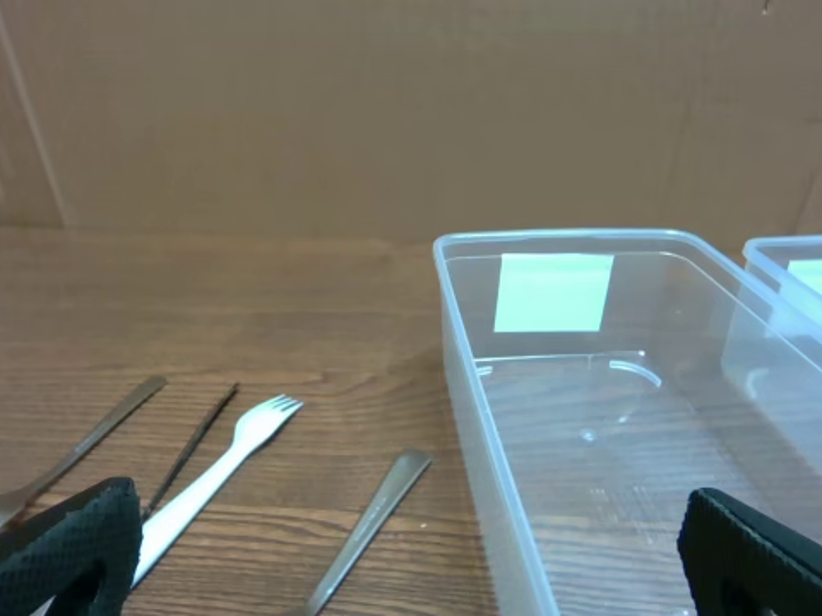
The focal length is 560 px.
(1) Does the part of the container at pixel (639,394) lie within pixel columns 0 to width / 2?
Solution: no
(2) Trimming the image from the top edge downward, which of the white utensil handle at pixel (170,521) or the white plastic fork at pixel (262,420) stays visible longer?
Solution: the white utensil handle
(3) Seen from the camera, to align the gripper with the white utensil handle at pixel (170,521), should I move the white utensil handle at pixel (170,521) left or right?
Solution: right
